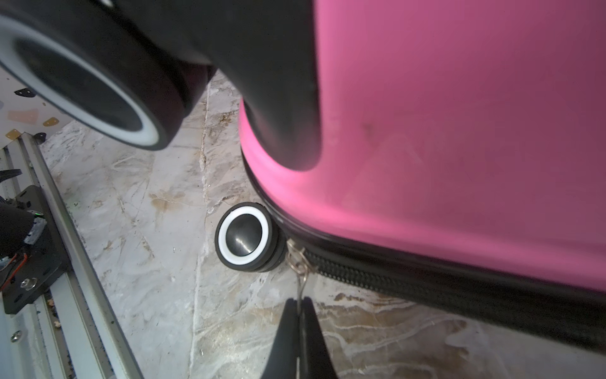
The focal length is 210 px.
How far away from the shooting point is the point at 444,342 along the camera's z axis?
0.515 feet

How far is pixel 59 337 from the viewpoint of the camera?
0.228m

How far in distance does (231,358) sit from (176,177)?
0.221 metres

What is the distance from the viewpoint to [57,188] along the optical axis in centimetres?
34.6

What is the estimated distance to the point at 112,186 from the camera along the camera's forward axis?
0.319 metres

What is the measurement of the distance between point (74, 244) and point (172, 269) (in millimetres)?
167

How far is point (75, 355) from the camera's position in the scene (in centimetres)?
21.3

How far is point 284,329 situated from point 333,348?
0.125 metres

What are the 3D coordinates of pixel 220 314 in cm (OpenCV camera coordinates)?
(-7.4, 11.1, 20.0)

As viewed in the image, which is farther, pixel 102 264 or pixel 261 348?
pixel 102 264

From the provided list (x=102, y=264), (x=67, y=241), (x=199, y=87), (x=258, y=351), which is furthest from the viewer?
(x=67, y=241)

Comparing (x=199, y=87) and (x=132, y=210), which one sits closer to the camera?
(x=199, y=87)

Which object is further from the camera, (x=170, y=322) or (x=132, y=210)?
(x=132, y=210)

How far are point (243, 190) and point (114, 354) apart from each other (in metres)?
0.192

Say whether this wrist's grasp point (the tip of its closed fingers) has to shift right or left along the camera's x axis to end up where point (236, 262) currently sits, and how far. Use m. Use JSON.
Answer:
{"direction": "left", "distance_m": 0.052}

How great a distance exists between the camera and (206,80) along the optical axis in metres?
0.072

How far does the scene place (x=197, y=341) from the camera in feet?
0.635

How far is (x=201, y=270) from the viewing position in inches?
8.84

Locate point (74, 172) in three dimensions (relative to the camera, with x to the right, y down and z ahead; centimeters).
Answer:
(-37.8, -2.4, 35.6)

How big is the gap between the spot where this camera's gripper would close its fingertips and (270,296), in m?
0.115

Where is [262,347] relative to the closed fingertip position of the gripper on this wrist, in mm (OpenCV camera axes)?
(-32, 75, 86)

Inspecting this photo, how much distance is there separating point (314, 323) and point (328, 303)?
12.0 centimetres

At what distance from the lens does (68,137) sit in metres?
0.416

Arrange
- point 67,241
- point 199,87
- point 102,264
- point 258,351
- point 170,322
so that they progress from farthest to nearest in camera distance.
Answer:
point 67,241
point 102,264
point 170,322
point 258,351
point 199,87

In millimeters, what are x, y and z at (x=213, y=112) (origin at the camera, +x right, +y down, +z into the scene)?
(-141, -116, 350)

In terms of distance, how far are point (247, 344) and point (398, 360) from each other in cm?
12.1

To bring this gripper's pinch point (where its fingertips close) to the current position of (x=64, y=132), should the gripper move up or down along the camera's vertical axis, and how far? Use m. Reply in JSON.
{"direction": "up", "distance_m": 0.156}
